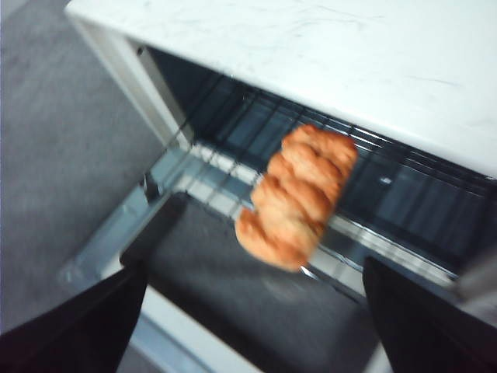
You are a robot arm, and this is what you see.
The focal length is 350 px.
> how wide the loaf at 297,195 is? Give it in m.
0.052 metres.
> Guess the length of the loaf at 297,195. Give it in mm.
98 millimetres.
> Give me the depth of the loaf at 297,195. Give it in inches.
8.8 inches.
